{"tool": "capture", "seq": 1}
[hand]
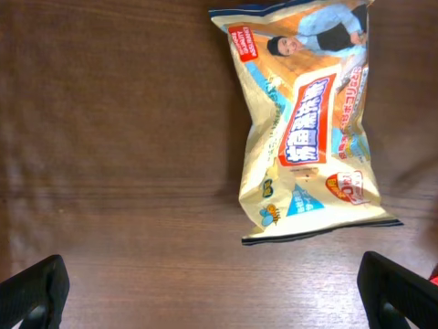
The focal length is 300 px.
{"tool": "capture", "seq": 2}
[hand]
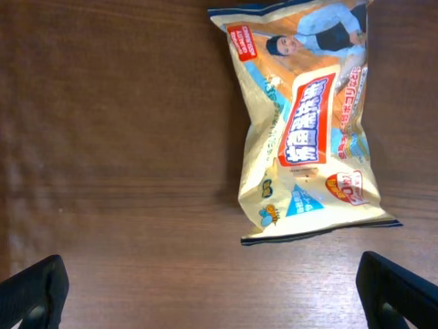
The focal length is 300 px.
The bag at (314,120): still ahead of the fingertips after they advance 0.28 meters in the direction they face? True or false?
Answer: false
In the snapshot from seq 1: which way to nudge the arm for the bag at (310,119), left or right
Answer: right
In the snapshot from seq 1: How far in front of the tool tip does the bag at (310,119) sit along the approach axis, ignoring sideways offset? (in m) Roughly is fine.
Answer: 0.17 meters
